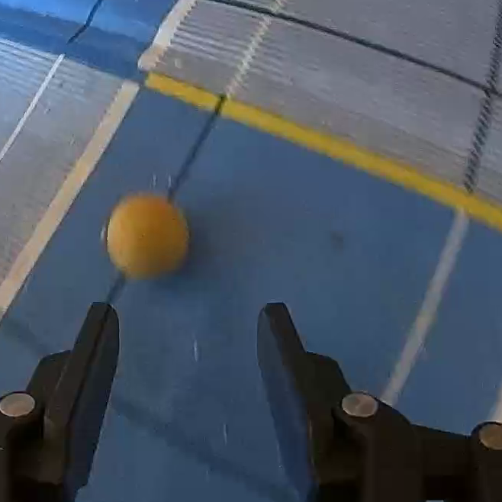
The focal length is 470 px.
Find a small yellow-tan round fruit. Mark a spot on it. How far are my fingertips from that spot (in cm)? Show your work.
Where the fingertips would meet: at (190, 319), depth ≈ 12.9 cm
Small yellow-tan round fruit: at (148, 234), depth ≈ 13.9 cm
Ahead = object depth - fingertip depth = 13.9 - 12.9 = 1.0 cm
Right of the fingertips ≈ -1.3 cm
Down from the fingertips ≈ -2.3 cm
Distance = sqrt(ahead^2 + right^2 + down^2) = sqrt(1.0^2 + (-1.3)^2 + (-2.3)^2) = 2.8 cm
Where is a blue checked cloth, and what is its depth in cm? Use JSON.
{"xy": [426, 40], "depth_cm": 16.1}
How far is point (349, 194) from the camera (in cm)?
14.7
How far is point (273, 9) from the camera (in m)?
0.183
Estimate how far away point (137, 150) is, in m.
0.173
